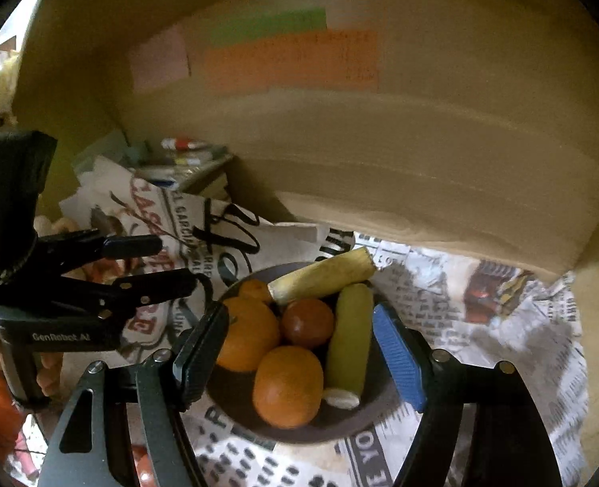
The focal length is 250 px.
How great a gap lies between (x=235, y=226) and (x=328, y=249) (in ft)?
0.382

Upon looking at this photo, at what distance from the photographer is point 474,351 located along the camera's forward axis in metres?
0.196

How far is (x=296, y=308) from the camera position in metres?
0.206

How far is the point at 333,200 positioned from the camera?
0.299m

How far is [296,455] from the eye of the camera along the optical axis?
0.145 m

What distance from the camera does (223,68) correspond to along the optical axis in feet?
0.756

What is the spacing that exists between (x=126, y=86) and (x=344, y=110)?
38.5 cm

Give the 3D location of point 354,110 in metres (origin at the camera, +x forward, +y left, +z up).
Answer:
(0.216, -0.054, 0.132)

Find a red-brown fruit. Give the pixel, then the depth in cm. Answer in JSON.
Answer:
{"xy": [308, 323], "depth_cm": 19.7}

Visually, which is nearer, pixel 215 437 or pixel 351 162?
pixel 215 437

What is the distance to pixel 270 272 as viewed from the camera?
279mm

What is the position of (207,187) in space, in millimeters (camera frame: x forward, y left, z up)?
(290, 116, 71)

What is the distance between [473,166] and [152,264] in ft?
1.338

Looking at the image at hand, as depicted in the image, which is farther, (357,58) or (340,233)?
(340,233)

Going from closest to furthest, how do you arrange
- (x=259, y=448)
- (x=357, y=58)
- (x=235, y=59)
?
(x=259, y=448), (x=357, y=58), (x=235, y=59)

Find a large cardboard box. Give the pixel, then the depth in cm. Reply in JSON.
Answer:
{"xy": [427, 160], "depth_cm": 21.7}

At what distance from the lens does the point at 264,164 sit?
0.305 meters

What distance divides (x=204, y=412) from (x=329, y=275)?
18.0 cm

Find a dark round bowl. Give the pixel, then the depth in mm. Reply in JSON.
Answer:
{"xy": [227, 396], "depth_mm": 174}

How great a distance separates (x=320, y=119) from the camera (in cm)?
23.7
